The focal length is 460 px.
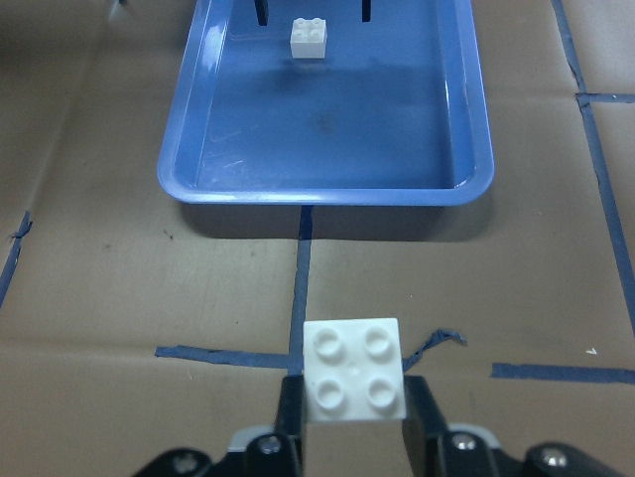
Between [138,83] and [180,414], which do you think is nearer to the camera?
[180,414]

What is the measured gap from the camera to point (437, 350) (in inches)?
12.60

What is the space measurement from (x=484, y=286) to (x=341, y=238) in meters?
0.113

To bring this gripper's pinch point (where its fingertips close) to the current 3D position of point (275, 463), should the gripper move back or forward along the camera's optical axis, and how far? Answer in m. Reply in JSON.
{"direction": "back", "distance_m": 0.054}

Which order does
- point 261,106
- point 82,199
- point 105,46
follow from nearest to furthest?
point 82,199
point 261,106
point 105,46

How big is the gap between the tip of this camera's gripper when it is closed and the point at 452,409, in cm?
17.0

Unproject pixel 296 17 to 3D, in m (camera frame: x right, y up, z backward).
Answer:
(-0.029, 0.230, -0.484)

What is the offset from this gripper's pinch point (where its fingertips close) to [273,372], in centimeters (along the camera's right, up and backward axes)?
(-4.6, -3.6, -16.1)

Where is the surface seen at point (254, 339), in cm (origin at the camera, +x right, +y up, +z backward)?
(-5.0, -7.5, -33.2)

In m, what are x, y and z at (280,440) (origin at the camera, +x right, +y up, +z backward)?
(-0.011, -0.051, -0.114)

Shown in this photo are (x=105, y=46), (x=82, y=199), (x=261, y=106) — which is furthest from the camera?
(x=105, y=46)

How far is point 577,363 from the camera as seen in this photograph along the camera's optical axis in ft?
1.015

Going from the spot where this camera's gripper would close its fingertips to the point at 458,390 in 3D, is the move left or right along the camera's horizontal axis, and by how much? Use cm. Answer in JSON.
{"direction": "right", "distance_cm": 8.0}

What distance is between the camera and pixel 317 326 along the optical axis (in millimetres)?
154

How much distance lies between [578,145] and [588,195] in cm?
5.0

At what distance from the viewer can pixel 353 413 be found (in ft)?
0.466

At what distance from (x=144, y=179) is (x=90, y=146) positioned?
0.070 metres

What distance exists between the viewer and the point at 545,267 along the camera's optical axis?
13.44 inches

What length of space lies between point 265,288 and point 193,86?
201 mm

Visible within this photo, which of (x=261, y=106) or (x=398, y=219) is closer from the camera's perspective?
(x=398, y=219)

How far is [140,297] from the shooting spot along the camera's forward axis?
35.3cm

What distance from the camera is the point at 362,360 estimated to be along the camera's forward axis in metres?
0.148

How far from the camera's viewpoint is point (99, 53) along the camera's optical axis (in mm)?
481

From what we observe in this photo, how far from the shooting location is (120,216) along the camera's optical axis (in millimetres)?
387

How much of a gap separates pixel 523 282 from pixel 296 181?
196 mm

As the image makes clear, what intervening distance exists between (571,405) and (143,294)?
312mm

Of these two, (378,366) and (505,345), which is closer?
(378,366)
